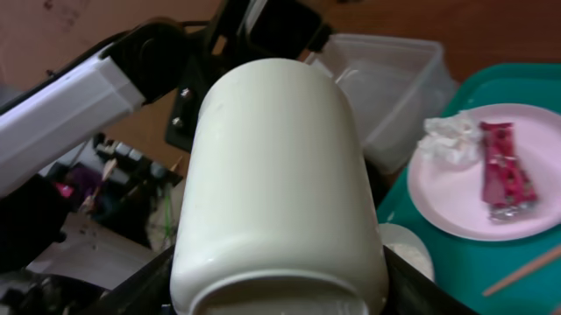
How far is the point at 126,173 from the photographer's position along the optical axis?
2.629m

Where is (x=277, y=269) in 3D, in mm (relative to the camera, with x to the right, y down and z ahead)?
(0, 24, 60)

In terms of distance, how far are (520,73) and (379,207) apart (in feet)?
0.869

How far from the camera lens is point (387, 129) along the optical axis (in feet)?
1.308

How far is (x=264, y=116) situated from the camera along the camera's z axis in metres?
0.081

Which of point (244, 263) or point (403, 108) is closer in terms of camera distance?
point (244, 263)

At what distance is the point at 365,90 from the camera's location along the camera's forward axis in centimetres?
60.4

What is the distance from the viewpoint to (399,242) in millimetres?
378

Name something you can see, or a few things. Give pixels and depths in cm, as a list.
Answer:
- tissue wad (451,138): 36.9 cm

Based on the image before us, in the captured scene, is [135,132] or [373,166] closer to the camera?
[373,166]

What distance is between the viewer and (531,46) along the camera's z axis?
1.309 ft

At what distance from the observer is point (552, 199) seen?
11.52 inches

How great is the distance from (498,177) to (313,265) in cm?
35.9

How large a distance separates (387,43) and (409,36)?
0.164 meters

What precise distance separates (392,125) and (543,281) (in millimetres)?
229

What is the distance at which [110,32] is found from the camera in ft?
2.373

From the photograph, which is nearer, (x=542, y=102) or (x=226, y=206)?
(x=226, y=206)

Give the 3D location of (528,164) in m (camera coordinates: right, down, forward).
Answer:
(0.290, 0.009, 0.326)
